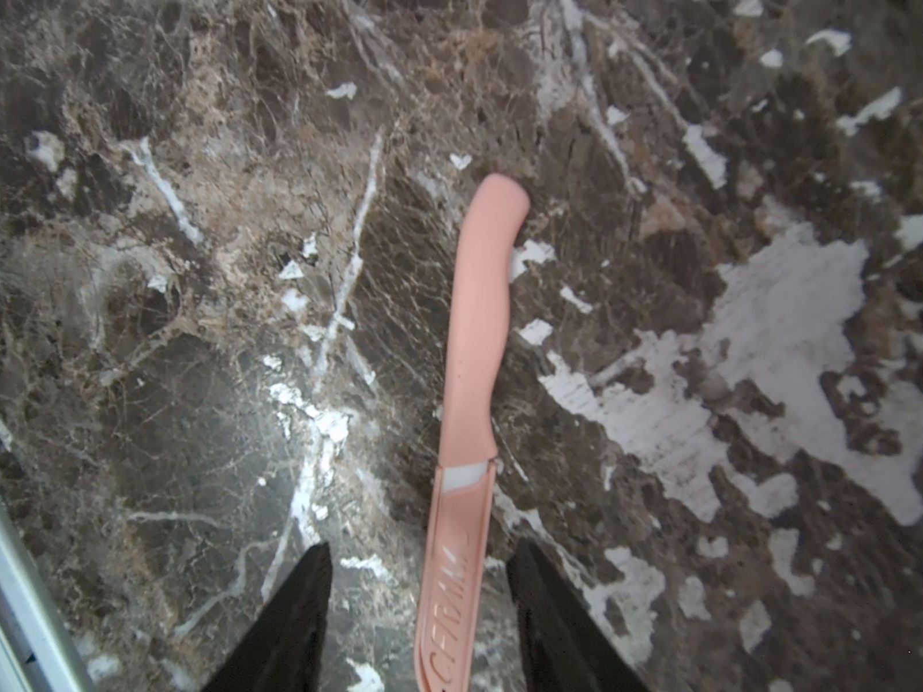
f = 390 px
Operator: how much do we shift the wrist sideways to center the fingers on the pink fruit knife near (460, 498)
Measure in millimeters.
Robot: Right: 12 millimeters.
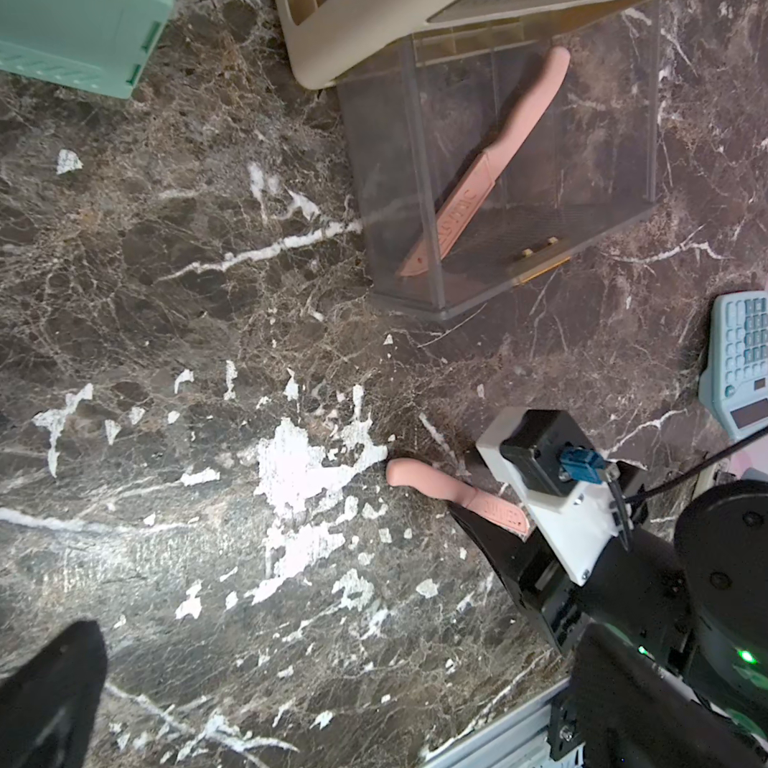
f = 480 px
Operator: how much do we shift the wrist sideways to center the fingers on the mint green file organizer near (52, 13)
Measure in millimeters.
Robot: Left: 84 millimeters.
